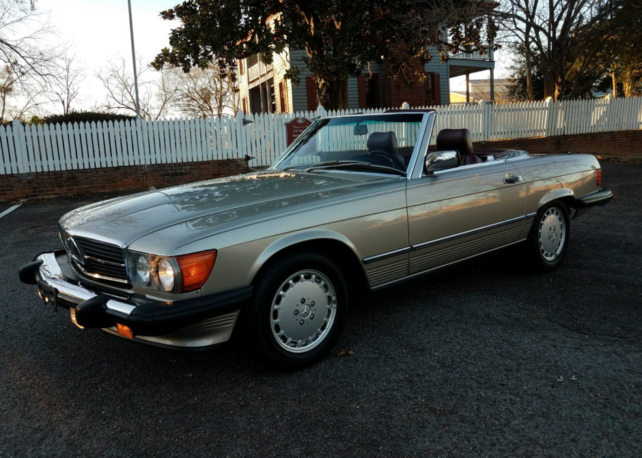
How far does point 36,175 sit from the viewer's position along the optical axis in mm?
12047

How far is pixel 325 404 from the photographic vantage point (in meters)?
2.68

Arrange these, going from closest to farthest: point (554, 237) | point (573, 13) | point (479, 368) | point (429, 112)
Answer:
1. point (479, 368)
2. point (429, 112)
3. point (554, 237)
4. point (573, 13)

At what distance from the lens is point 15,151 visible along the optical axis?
39.1ft

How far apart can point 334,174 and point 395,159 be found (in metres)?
0.47

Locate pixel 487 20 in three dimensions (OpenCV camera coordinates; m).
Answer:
(5.19, -6.47, 15.65)

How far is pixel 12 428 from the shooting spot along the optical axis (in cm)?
253

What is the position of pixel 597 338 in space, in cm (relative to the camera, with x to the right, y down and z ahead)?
(185, 74, 337)

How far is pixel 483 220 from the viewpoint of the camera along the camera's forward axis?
3.98 metres

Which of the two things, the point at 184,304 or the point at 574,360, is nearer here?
the point at 184,304

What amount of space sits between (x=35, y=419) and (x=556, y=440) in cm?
257

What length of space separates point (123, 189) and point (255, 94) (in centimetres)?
2181

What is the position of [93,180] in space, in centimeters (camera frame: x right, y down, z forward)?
(-562, -120, 1246)

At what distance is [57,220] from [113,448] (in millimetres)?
7260

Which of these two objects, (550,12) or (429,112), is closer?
(429,112)

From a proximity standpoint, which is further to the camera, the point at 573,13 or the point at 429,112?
the point at 573,13

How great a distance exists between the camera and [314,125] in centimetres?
454

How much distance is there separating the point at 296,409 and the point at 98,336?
176cm

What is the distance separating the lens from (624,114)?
19.2m

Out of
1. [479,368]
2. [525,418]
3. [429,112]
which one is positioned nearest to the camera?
[525,418]

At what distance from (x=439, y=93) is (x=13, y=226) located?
21.5 m

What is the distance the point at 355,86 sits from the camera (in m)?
24.0

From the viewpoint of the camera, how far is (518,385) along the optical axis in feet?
9.20
